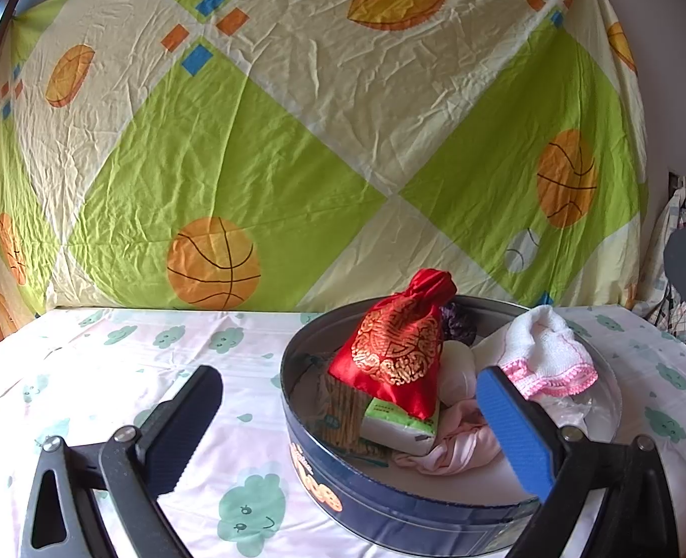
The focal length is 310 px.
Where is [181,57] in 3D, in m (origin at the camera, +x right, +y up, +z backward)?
(-0.226, 0.307, -0.297)

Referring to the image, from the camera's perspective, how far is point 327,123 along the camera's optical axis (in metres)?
0.339

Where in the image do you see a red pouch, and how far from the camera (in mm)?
[397,350], 197 mm

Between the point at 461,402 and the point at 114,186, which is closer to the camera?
the point at 461,402

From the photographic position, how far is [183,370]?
11.89 inches

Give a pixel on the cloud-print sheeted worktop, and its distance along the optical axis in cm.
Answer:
(106,369), 28.2 cm

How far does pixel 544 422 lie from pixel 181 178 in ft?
1.420

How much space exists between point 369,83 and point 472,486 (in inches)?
16.47

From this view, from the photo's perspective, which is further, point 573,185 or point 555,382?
point 573,185

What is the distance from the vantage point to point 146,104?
31.5cm

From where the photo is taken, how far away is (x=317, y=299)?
0.446 meters

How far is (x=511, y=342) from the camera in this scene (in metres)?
0.226

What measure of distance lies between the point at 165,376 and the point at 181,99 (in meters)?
0.351

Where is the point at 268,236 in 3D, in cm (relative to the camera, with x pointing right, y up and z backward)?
(-9.8, 5.6, -39.0)

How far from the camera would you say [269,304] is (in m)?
0.445

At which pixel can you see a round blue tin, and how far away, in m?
(407, 505), 0.103 m

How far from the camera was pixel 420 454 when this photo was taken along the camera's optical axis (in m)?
0.176

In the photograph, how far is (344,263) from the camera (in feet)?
1.391

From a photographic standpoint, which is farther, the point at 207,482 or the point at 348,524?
the point at 207,482

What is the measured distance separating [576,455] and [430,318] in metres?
0.165
